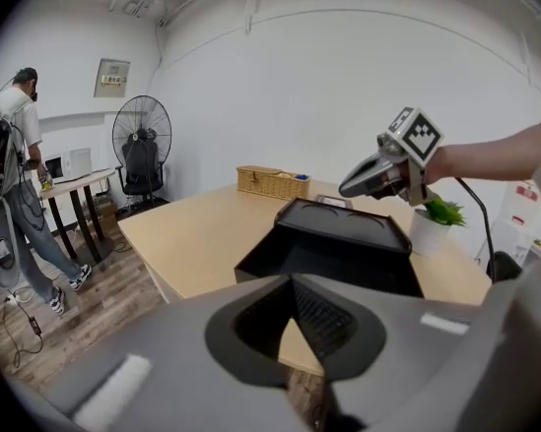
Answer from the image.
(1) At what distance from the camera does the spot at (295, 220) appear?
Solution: 263 mm.
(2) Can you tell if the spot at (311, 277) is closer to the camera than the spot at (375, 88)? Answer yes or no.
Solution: Yes.
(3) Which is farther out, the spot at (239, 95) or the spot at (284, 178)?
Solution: The spot at (239, 95).
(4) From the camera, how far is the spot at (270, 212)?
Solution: 460 mm.
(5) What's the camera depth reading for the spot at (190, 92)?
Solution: 1220 mm.
